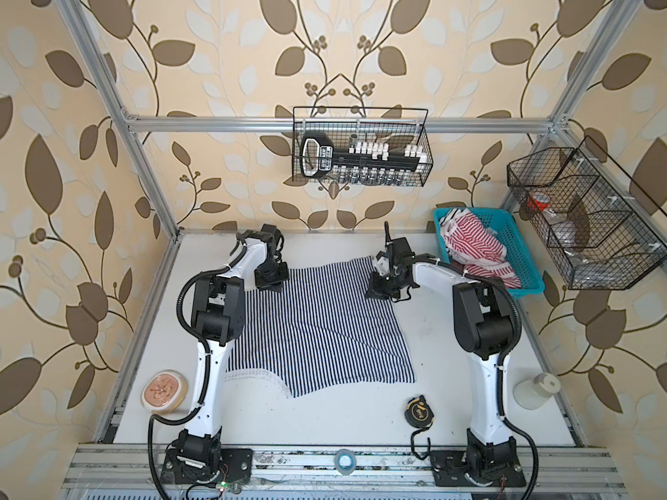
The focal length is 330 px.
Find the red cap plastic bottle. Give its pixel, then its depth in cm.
(537, 199), 89.5 cm
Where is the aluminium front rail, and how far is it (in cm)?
(294, 468), 76.7 cm
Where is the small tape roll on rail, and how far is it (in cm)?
(346, 462), 76.5 cm
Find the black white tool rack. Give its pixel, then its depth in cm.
(359, 163), 85.8 cm
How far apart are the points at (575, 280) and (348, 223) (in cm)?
71.7
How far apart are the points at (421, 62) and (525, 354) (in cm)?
83.8
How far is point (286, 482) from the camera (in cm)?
74.0
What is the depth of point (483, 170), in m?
1.070
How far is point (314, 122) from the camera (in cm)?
91.9
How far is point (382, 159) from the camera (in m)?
0.837
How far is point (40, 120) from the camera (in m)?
0.680
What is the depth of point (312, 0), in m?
0.735
